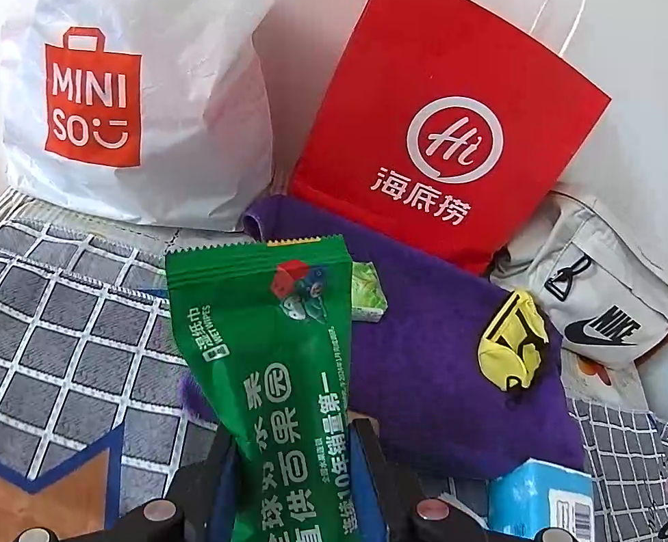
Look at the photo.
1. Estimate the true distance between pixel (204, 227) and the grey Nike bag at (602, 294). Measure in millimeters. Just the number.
445
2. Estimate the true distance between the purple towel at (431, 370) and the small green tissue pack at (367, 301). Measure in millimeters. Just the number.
86
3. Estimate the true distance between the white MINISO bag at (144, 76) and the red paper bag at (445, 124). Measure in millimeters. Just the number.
235
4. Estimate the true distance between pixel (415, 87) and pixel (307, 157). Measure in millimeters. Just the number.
118
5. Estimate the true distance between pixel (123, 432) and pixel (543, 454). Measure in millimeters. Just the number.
358
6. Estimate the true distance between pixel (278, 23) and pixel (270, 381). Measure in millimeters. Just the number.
388
